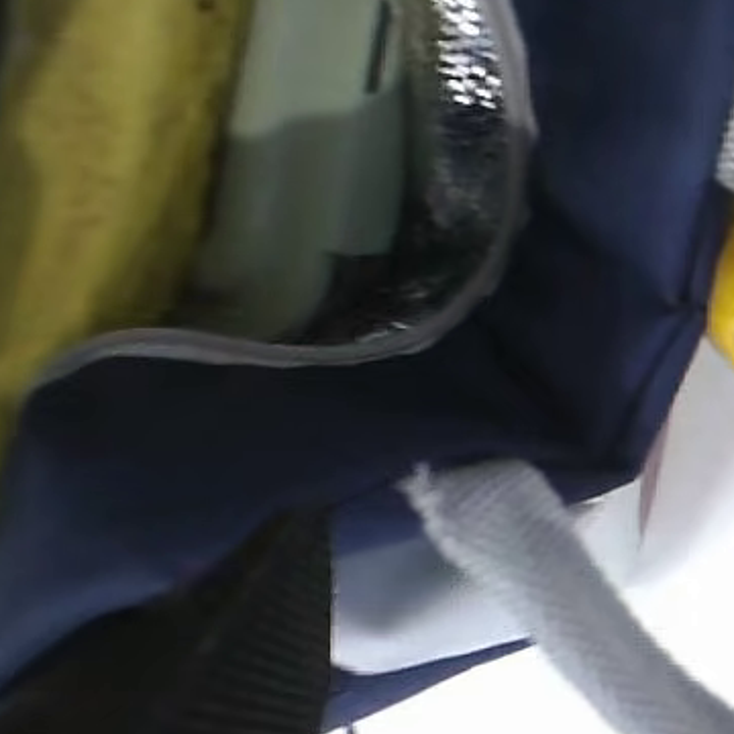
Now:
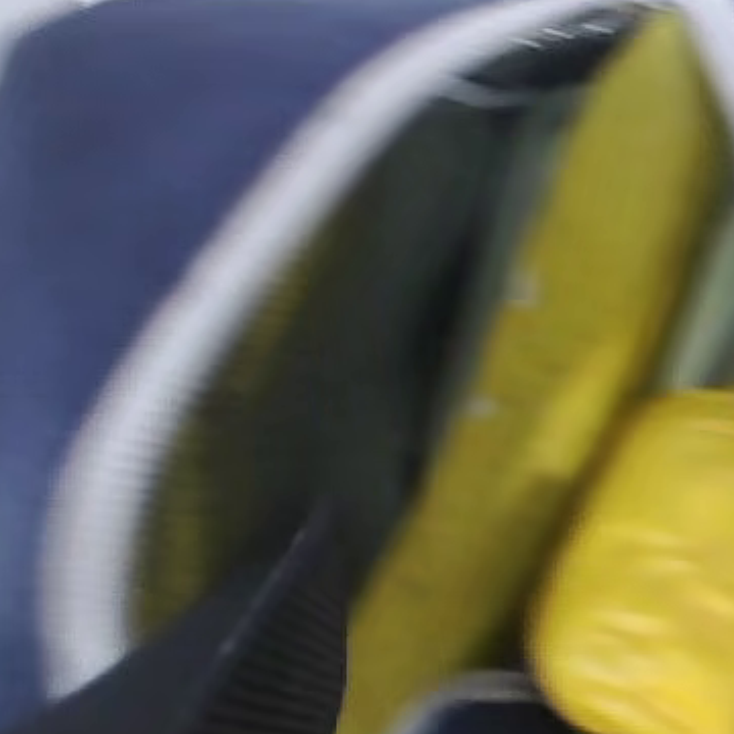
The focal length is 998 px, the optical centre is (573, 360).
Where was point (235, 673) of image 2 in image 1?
on the gripper
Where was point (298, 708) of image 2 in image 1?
on the gripper
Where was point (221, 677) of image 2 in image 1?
on the gripper
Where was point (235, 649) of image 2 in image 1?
on the gripper
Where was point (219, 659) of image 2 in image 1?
on the gripper
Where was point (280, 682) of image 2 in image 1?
on the gripper
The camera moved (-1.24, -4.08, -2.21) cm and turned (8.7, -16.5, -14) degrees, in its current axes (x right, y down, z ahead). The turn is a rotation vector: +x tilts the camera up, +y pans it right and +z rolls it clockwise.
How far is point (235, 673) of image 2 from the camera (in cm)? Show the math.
In image 1: it moves with the camera, so can't triangulate
Estimated depth ≈ 8.4 cm
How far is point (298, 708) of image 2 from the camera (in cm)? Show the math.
In image 1: it moves with the camera, so can't triangulate
Estimated depth ≈ 10.1 cm
